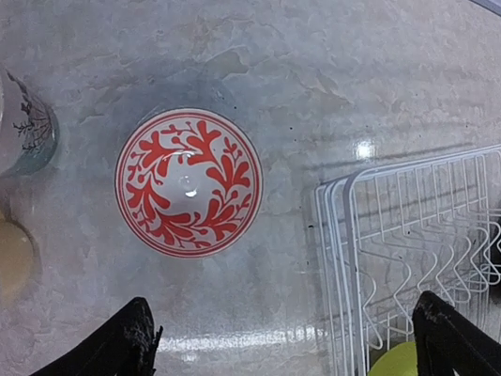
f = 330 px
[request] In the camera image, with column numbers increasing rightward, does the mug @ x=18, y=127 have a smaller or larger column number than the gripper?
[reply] Smaller.
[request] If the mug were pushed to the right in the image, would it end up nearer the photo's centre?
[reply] Yes.
